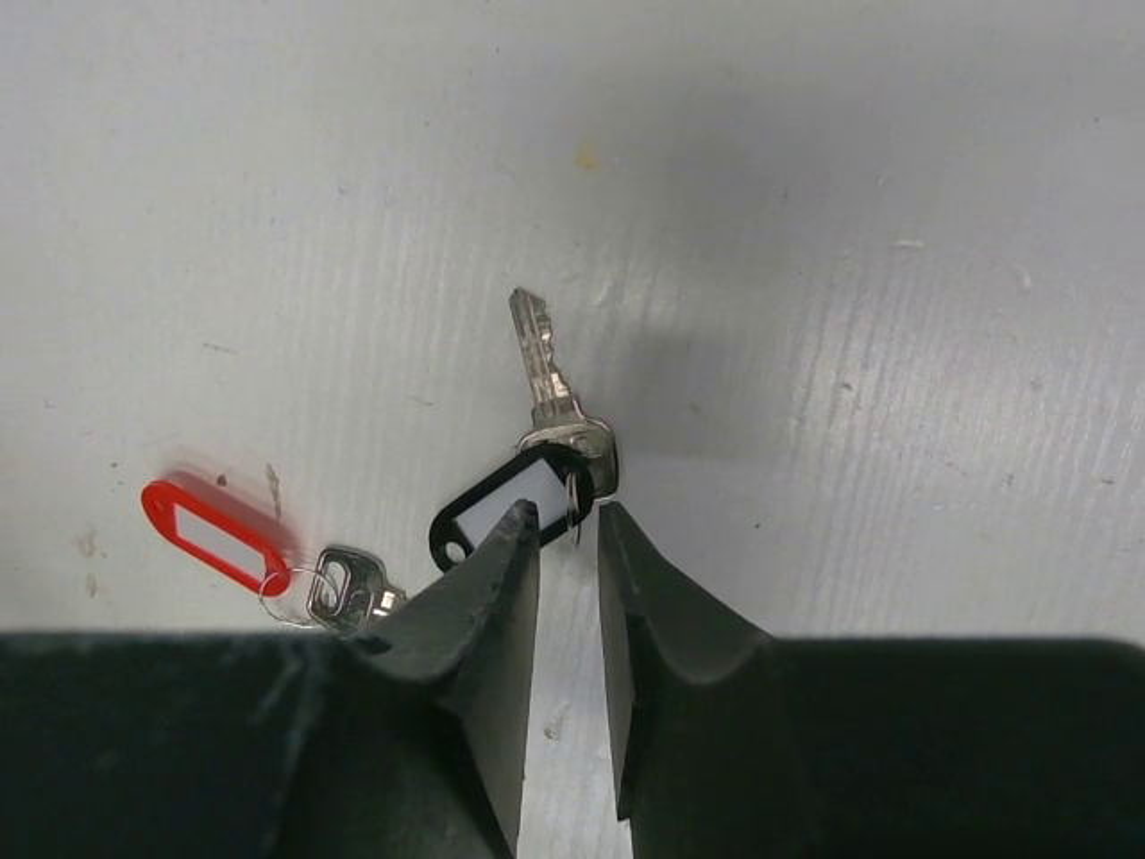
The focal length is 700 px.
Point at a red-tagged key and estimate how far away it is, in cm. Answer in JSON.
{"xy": [192, 523], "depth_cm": 19.1}
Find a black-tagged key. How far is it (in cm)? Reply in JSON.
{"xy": [550, 475], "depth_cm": 17.0}
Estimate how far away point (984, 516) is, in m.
0.15
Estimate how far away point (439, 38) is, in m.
0.16
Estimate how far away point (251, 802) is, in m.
0.03
